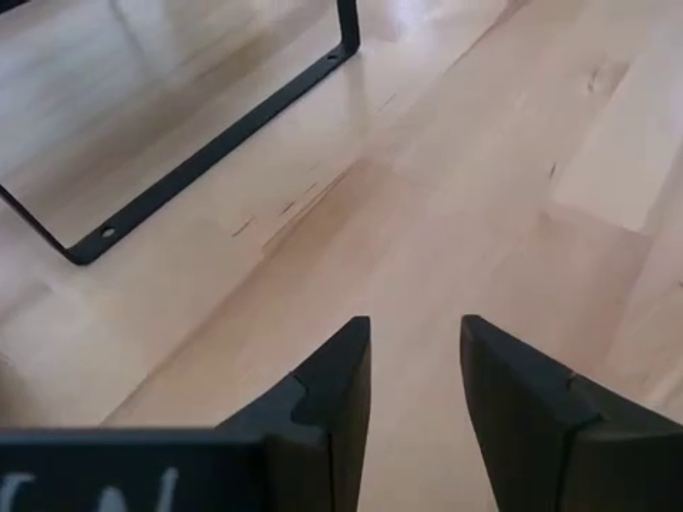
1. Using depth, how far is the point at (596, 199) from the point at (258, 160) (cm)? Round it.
17 centimetres.
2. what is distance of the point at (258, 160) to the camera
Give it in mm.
248 millimetres.
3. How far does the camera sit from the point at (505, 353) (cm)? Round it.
8 centimetres.
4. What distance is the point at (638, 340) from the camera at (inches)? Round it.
6 inches.
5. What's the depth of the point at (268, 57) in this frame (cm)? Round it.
31 centimetres.
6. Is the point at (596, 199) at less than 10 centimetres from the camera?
No.
